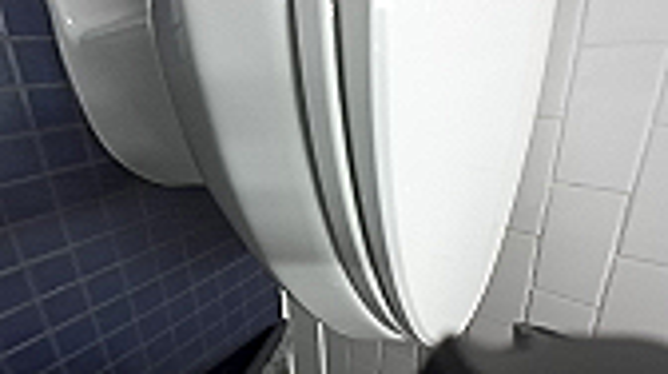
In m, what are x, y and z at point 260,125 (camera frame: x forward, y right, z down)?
(0.170, -0.033, -0.034)

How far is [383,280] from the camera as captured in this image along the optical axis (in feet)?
0.657

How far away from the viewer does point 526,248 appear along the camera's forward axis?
1.547 ft

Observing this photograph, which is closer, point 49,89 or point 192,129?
point 192,129

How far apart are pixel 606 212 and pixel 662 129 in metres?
0.102

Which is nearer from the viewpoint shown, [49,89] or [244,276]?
[49,89]

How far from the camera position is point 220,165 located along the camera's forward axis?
0.194 m

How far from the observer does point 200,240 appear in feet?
2.090

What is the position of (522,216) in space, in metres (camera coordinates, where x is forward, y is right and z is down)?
(0.466, 0.254, 0.026)

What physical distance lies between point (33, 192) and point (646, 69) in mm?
704

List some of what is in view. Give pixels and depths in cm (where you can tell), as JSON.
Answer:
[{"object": "bowl", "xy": [240, 173], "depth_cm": 18.9}, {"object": "closed lid", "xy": [459, 149]}, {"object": "floor", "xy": [89, 264], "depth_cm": 49.5}]

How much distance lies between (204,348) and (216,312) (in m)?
0.070

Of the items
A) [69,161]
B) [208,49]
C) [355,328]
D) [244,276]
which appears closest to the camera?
[208,49]

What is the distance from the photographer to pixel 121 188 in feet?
1.680

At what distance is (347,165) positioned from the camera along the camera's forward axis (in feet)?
0.537

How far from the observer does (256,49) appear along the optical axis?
0.154 meters

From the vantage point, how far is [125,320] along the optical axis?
0.551 metres

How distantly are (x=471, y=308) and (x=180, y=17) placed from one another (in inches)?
13.19
